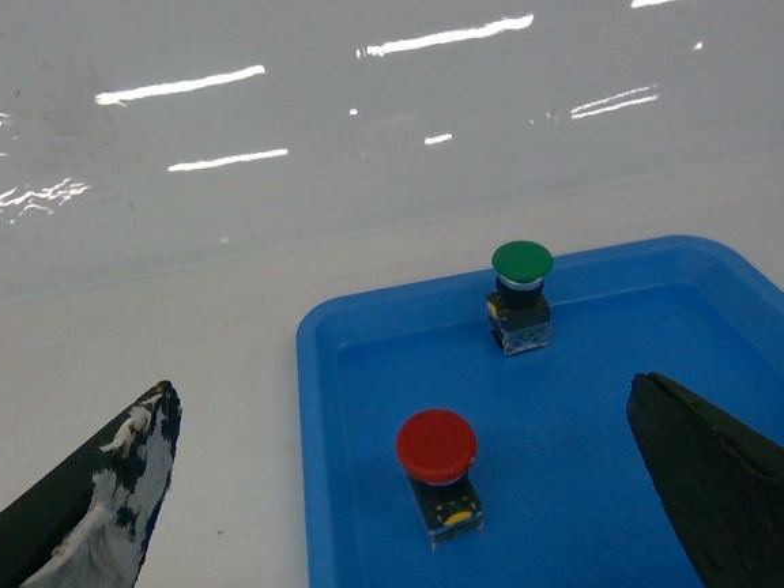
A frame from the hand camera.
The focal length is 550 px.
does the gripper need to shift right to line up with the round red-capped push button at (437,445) Yes
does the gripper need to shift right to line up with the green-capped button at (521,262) Yes
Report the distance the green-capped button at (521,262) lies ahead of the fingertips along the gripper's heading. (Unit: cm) Approx. 23.6 centimeters.
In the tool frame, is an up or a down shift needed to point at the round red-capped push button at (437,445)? Move down.
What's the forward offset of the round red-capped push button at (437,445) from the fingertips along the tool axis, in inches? I'd say 4.3 inches.
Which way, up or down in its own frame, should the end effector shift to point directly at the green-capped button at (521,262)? Move the gripper down.
